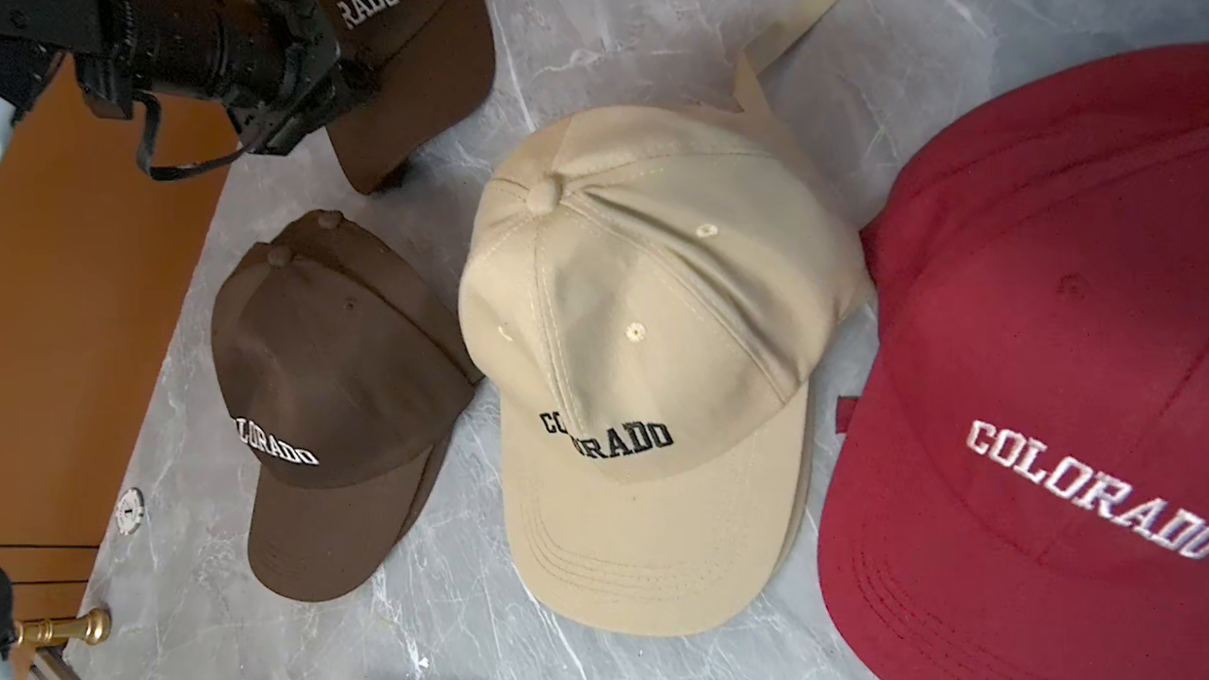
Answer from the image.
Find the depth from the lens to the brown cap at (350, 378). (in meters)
Somewhere near 0.39 m.
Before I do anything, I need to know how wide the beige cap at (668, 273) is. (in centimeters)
About 18 cm.
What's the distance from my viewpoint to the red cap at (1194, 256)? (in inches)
That's 7 in.
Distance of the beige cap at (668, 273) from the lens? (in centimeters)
The camera is 28 cm from the beige cap at (668, 273).
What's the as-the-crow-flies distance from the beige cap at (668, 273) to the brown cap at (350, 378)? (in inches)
Looks like 8 in.
